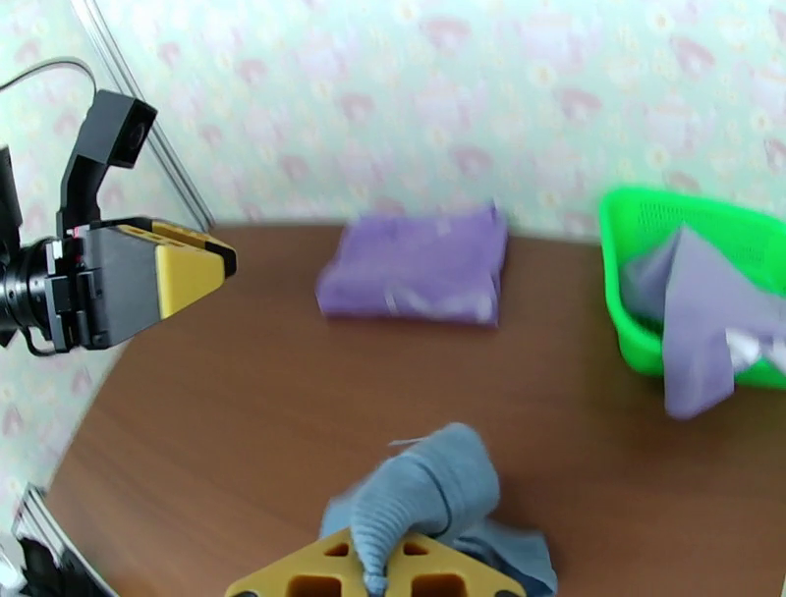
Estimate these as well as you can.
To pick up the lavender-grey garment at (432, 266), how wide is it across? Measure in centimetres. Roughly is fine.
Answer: 23 centimetres
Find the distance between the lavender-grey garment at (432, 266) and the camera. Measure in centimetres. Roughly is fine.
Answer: 52 centimetres
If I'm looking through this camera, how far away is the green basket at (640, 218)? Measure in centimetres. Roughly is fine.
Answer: 47 centimetres
